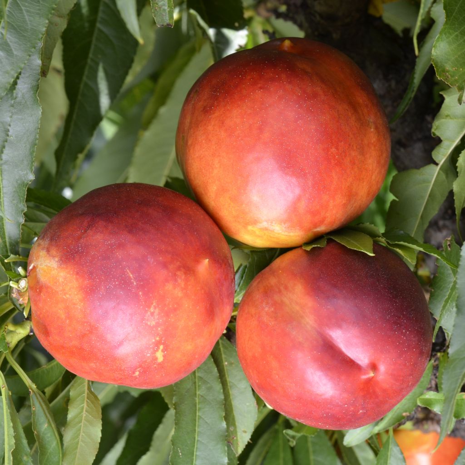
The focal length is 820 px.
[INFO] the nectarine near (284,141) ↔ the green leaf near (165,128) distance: 14.3 centimeters
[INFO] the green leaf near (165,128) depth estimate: 37.9 centimeters
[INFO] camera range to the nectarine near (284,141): 24.6 centimeters
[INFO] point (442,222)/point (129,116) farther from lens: point (129,116)
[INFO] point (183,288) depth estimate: 24.2 centimeters
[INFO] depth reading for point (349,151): 25.2 centimeters
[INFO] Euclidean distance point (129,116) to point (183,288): 22.2 centimeters
